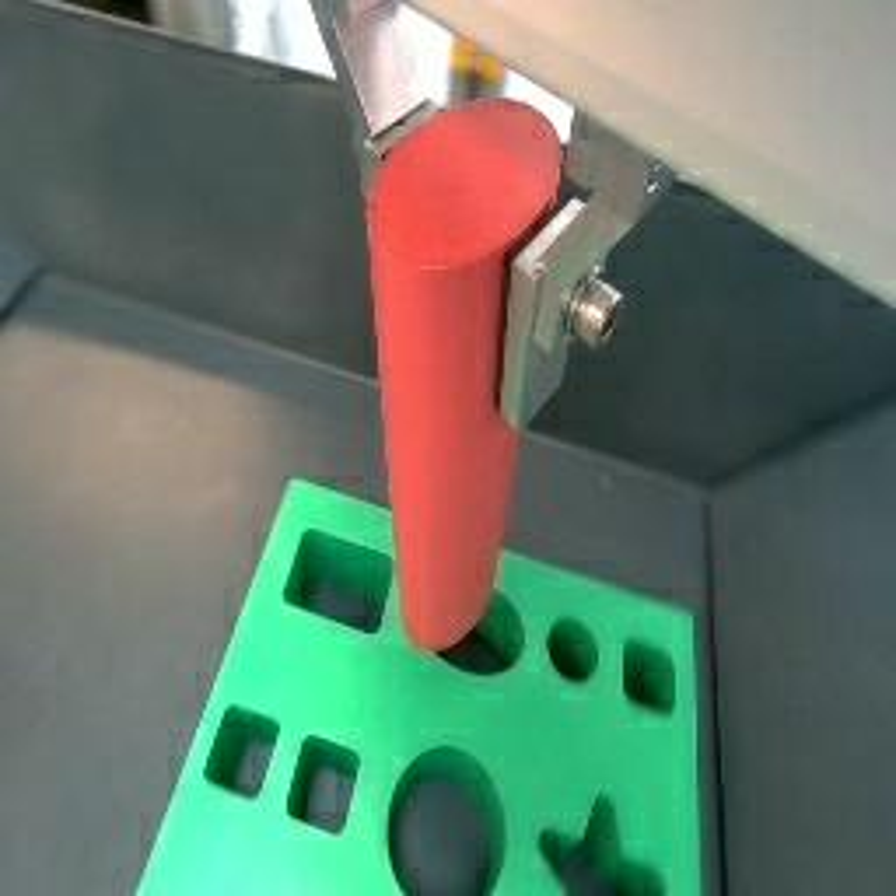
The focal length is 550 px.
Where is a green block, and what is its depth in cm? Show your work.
Location: (582, 722)
Edges: (215, 689), (694, 689)
Apparent size = 694 - 215 = 479 px
Physical size ≈ 24.0 cm
Distance from the camera = focal length * physical size / apparent size = 550 * 24.0 / 479 = 27.6 cm
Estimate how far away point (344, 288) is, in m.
0.386
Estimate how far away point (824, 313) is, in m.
0.316
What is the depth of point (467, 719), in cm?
26.4
